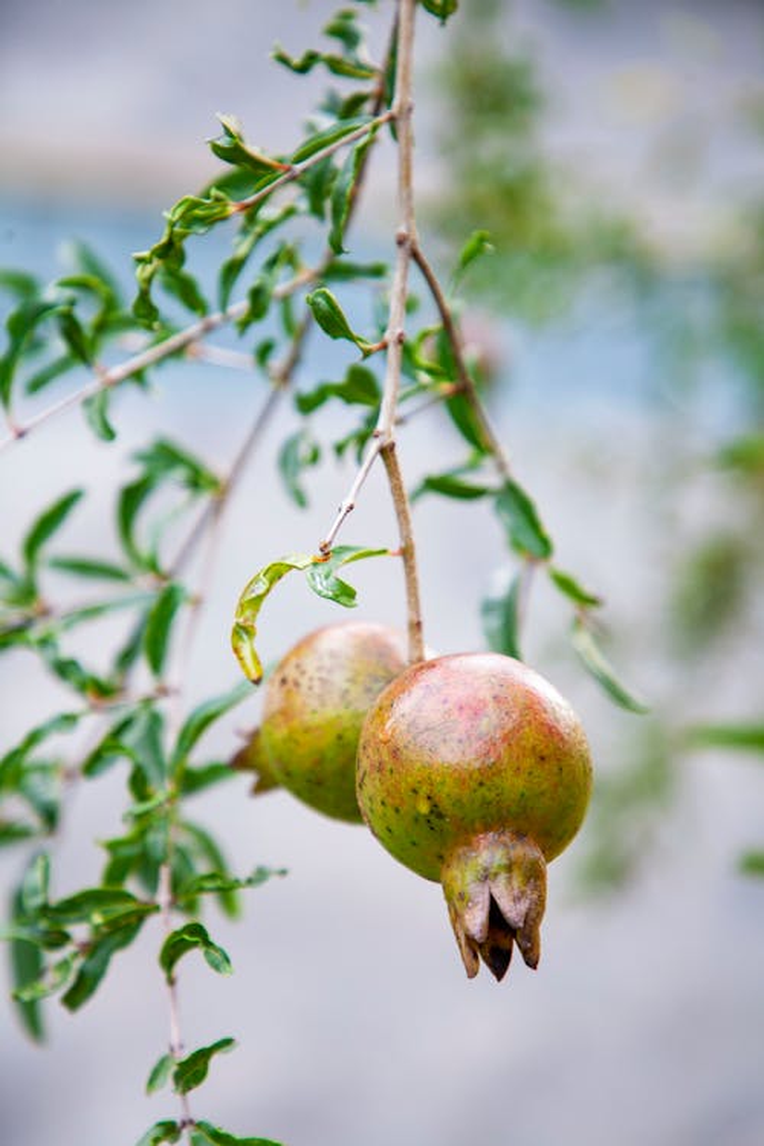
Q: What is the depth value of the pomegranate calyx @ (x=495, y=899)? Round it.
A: 21 inches
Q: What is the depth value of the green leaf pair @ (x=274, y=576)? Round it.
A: 21 inches
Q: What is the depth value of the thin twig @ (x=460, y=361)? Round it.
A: 26 inches
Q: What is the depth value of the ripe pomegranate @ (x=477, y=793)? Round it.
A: 21 inches
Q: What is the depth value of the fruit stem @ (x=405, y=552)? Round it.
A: 22 inches
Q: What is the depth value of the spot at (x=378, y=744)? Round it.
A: 22 inches
